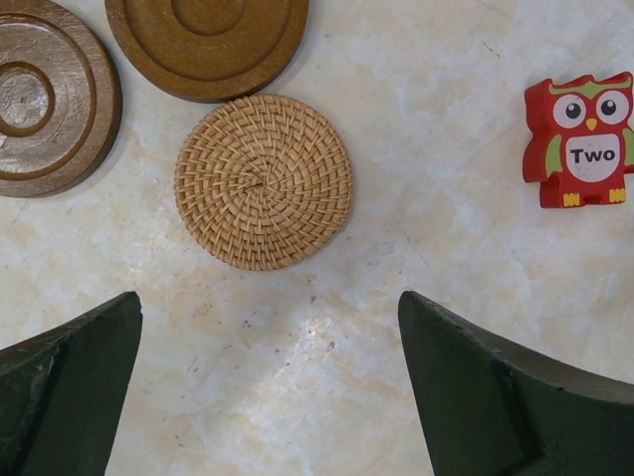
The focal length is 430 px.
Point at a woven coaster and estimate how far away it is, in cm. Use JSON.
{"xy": [264, 181], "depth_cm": 24.2}
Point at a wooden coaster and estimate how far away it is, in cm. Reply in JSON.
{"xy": [207, 35], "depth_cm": 23.6}
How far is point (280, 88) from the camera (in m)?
0.244
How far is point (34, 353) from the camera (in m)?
0.090
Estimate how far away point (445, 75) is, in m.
0.244
